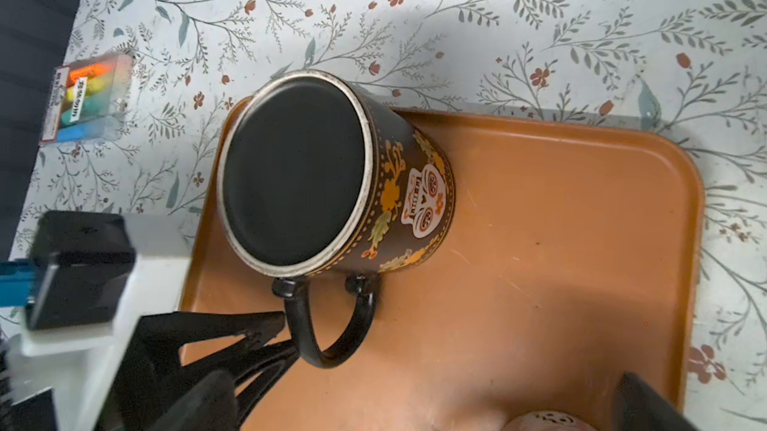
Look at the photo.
**Which is closer to the gripper's fingertips, the orange tray at x=591, y=246 or the black mug at x=340, y=174? Use a full sentence.**
Of the orange tray at x=591, y=246 and the black mug at x=340, y=174, the one the claw is nearest to is the black mug.

